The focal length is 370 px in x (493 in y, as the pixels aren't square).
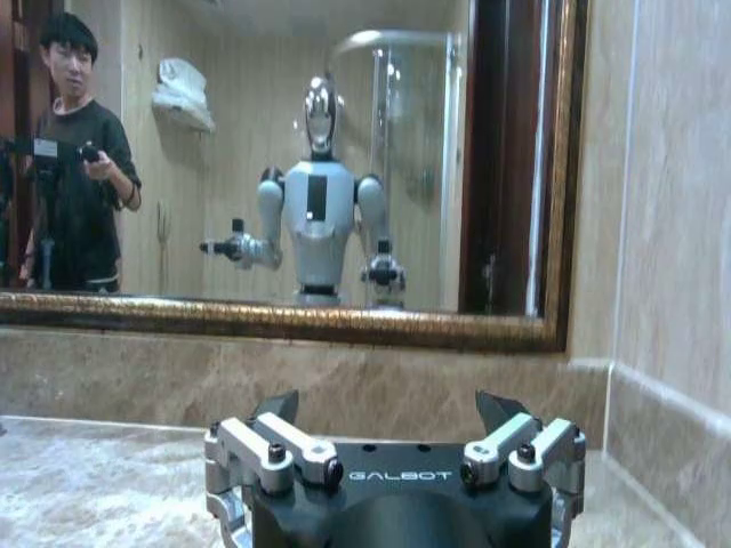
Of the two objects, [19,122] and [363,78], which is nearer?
[19,122]

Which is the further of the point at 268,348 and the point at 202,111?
the point at 202,111

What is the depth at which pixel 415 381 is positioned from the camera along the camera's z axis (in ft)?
2.177

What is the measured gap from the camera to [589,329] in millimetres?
645

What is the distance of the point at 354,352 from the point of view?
0.666m

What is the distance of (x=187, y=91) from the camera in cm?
250.3

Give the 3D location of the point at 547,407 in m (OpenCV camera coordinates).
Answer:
(0.319, 0.166, 0.659)

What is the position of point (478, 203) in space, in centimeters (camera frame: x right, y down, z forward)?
(51.1, -27.7, 173.6)

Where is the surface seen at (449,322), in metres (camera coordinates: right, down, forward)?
(0.139, 0.052, 0.642)

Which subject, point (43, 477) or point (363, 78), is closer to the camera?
point (43, 477)

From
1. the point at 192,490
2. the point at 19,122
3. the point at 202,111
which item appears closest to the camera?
the point at 192,490

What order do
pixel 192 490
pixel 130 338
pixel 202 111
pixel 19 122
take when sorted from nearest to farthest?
pixel 192 490 → pixel 130 338 → pixel 19 122 → pixel 202 111

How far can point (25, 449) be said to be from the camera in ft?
1.966

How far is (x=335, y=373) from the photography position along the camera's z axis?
26.29 inches

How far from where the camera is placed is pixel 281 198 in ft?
5.037

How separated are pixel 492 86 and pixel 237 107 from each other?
6.898ft

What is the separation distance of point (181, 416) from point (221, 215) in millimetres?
2485

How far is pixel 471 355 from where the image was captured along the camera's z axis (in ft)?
2.165

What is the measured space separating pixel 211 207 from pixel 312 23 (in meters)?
1.350

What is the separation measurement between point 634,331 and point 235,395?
68.2 centimetres

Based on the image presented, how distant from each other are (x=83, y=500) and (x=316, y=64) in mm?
2783

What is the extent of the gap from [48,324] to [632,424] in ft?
3.345

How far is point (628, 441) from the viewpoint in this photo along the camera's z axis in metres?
0.591
